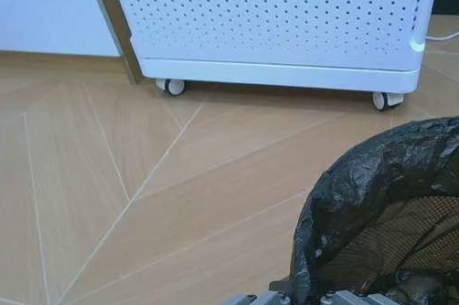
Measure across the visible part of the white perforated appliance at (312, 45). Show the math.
Real size ≈ 54.0 cm
Endpoints: (133, 45), (424, 45)
Size in the image = 424 - 133 = 291 px
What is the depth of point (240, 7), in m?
0.597
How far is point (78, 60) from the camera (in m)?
0.925
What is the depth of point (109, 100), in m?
0.794
